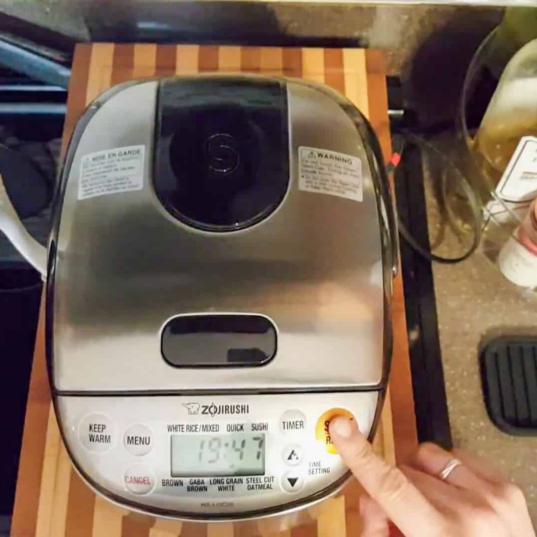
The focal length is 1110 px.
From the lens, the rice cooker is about 0.728 metres away.
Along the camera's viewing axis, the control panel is 0.730 metres out.
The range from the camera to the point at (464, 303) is 0.941 metres.
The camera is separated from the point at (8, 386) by 0.950 metres.
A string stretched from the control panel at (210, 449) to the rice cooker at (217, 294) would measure 0.102 metres.
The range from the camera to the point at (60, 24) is 1.031 metres.
